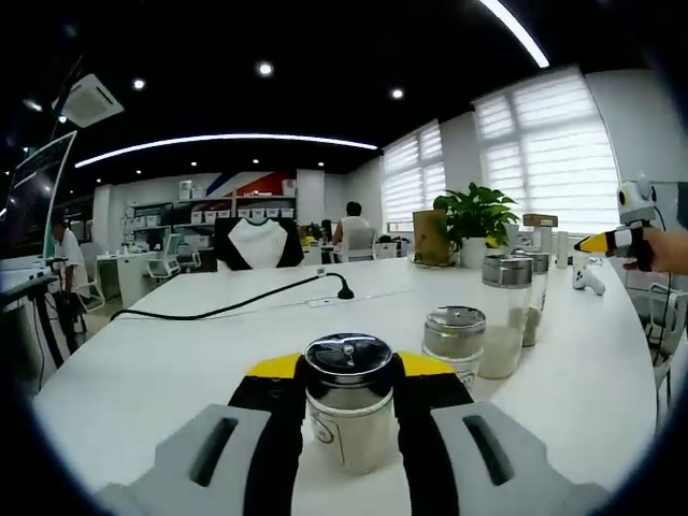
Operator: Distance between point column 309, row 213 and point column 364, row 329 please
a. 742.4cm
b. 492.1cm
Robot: b. 492.1cm
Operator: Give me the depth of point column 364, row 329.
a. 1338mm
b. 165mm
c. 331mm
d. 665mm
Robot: c. 331mm
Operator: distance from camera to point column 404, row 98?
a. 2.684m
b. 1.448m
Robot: a. 2.684m
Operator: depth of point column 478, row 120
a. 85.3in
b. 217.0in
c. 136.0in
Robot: a. 85.3in
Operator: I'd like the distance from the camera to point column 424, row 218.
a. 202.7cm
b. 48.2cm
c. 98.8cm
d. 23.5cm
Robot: c. 98.8cm
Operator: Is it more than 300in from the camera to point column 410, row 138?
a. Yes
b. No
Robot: b. No
